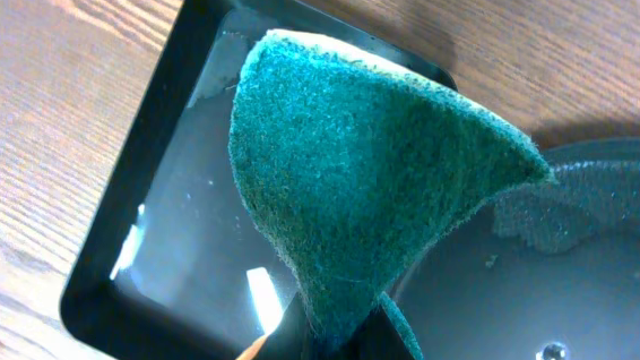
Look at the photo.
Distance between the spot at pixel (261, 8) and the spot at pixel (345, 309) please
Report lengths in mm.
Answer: About 254 mm.
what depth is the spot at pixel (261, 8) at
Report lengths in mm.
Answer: Estimated at 269 mm.
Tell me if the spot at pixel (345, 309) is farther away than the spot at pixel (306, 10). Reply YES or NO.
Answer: NO
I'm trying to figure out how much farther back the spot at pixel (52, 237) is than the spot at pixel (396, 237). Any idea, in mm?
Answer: I'd say 235 mm.
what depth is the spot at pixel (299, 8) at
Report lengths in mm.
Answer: I'd say 252 mm.
